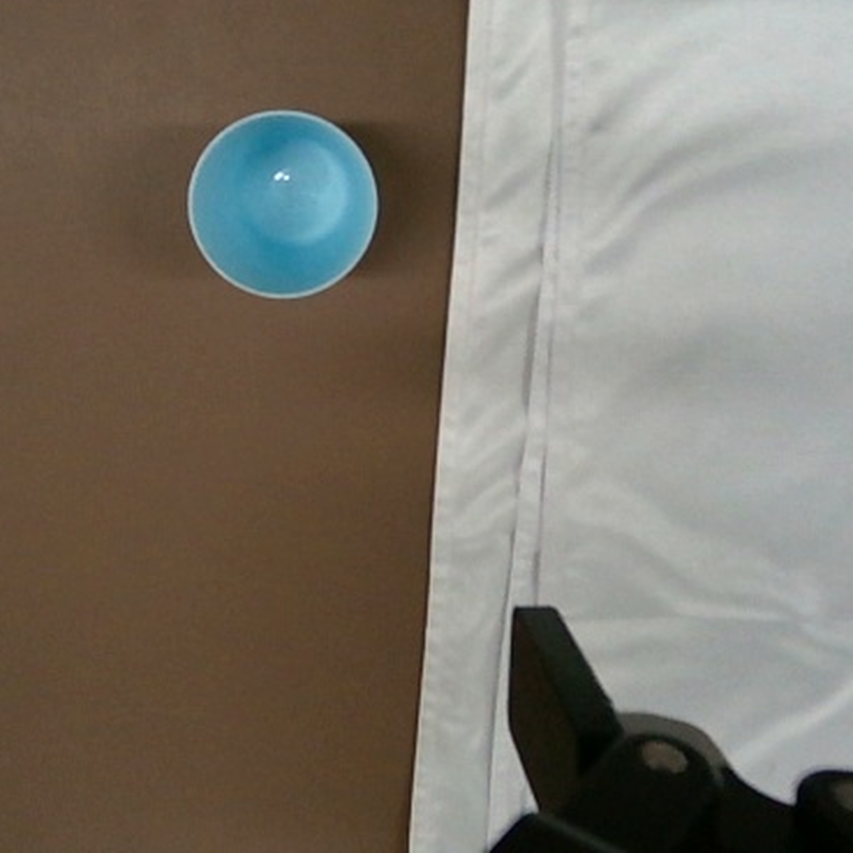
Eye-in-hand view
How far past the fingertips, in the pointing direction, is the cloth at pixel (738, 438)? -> 28.7 cm
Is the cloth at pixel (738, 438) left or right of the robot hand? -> right
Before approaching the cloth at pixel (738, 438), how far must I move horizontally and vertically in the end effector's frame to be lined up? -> right: 23.0 cm, down: 2.9 cm
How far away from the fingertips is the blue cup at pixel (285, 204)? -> 30.2 cm
